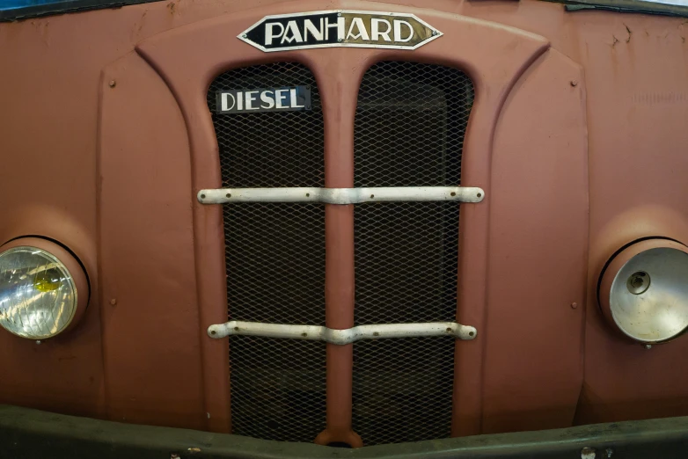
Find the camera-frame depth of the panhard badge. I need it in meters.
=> 1.27 metres
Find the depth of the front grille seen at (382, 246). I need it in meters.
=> 1.40 metres
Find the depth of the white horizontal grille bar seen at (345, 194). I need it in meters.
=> 1.28 metres
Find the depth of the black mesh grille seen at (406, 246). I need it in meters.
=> 1.40 metres
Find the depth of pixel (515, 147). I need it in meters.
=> 1.32 metres
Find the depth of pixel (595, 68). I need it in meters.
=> 1.36 metres
